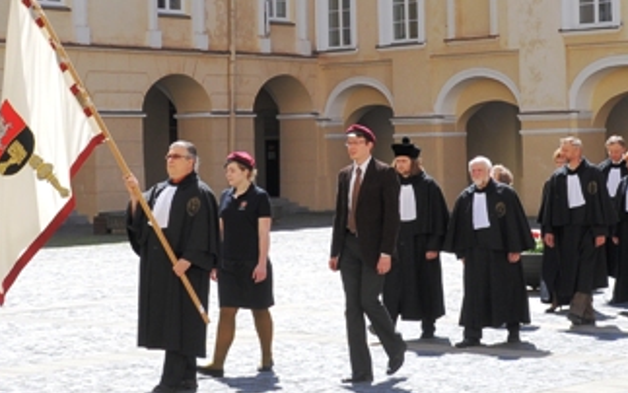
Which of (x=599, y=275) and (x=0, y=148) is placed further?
(x=599, y=275)

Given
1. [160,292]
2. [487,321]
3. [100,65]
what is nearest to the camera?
[160,292]

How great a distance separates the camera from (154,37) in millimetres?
39147

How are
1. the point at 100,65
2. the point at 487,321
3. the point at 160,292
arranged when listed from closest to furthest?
the point at 160,292
the point at 487,321
the point at 100,65

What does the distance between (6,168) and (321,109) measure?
1187 inches

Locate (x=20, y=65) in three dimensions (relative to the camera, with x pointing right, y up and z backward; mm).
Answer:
(-2082, 929, -12854)

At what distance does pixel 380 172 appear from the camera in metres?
13.5

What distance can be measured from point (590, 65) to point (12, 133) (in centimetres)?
2610

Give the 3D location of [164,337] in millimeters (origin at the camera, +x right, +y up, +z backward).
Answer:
(-1038, -979, -12450)

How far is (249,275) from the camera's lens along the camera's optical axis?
13.9 meters

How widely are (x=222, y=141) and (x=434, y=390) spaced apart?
28.3 m

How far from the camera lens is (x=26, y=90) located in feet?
42.1

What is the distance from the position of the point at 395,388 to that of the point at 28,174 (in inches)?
119

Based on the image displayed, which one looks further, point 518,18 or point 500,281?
point 518,18

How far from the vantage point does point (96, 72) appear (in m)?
37.9

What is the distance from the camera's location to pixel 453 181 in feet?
134

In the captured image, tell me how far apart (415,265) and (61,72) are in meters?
4.59

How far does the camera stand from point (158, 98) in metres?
45.2

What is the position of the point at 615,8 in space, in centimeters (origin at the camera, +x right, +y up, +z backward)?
(625, 390, -3709)

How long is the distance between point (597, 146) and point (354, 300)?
1017 inches

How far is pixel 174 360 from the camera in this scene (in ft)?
41.0

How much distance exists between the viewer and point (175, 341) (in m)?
12.4
